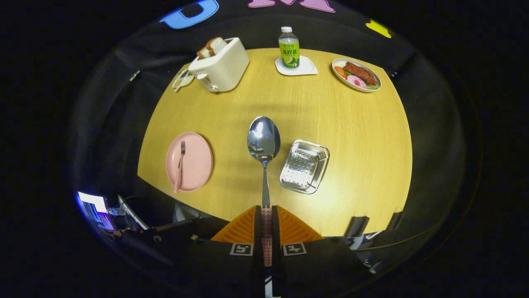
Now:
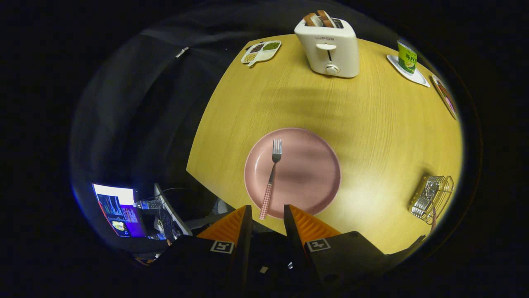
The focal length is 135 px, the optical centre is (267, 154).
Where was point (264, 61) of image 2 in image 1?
[185, 86]
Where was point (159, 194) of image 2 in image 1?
[122, 202]
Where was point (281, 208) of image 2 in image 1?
[187, 186]
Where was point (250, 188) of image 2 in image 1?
[170, 175]
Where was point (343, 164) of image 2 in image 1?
[216, 151]
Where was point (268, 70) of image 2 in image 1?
[186, 93]
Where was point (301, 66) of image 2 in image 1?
[204, 88]
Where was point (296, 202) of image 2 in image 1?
[194, 180]
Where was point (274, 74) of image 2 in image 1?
[188, 97]
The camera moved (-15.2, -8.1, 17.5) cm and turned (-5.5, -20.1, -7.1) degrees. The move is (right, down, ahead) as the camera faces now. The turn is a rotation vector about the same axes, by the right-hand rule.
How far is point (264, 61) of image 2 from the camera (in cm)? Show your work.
Match in image 1: (185, 86)
Lens distortion: too large to triangulate
Estimated depth ≈ 38.9 cm
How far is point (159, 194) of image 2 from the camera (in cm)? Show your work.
Match in image 1: (122, 202)
Lens distortion: too large to triangulate
Estimated depth ≈ 65.4 cm
